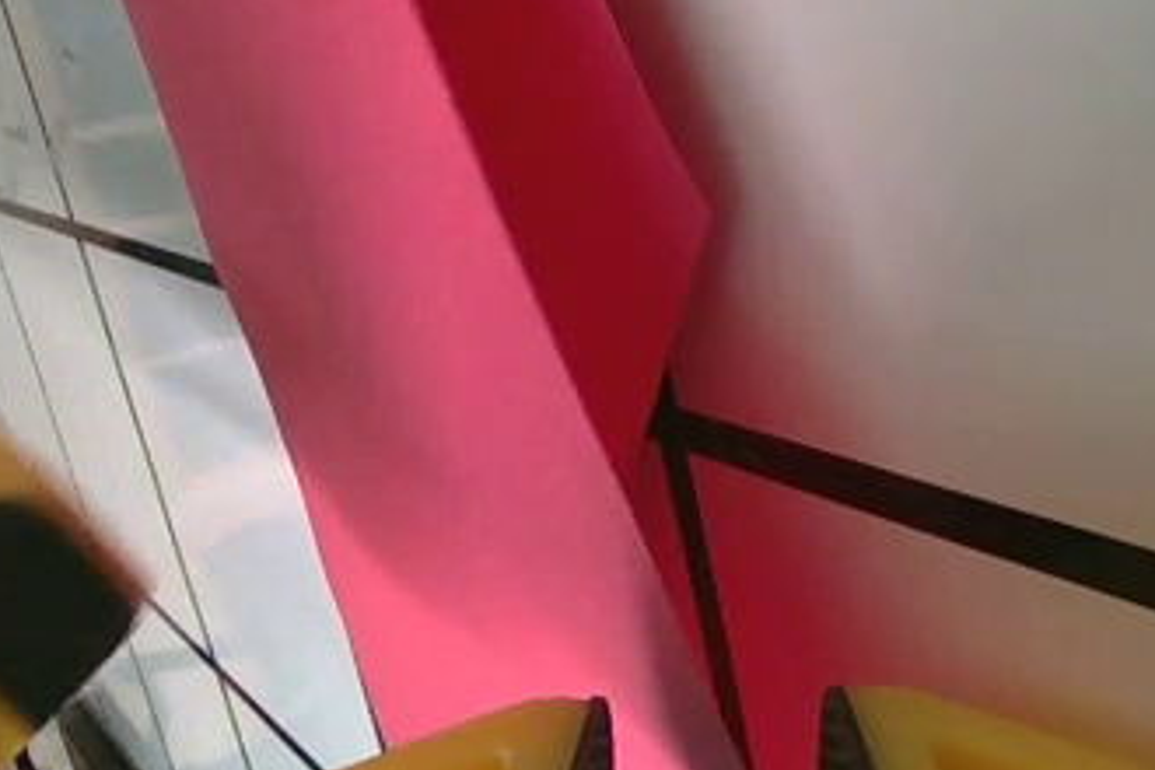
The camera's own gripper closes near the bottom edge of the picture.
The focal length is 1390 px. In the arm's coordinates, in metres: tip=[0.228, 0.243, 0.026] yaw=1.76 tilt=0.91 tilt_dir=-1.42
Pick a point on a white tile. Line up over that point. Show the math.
White tile: at (204, 404)
Spot straight below the gripper: (884, 663)
Gap right in the picture ≈ -0.158 m
Gap up in the picture ≈ -0.050 m (measured in the arm's xy plane; from this camera angle, the point appears above the landing spot)
Picture right, in the arm's axes = (cos(yaw), sin(yaw)) = (cos(1.76), sin(1.76)) = (-0.188, 0.982)
Picture up, in the arm's axes = (-sin(yaw), cos(yaw)) = (-0.982, -0.188)
Move = gap right × picture right + gap up × picture up = -0.158 × (-0.188, 0.982) + (-0.050) × (-0.982, -0.188) = (0.079, -0.146) m
Goal = tip + move = (0.228, 0.243) + (0.079, -0.146) = (0.307, 0.097) m
Distance to move = √(0.079² + (-0.146)²) = 0.166 m
Lined up to begin with (within 0.02 m)? 0.166 ≥ 0.02, so no
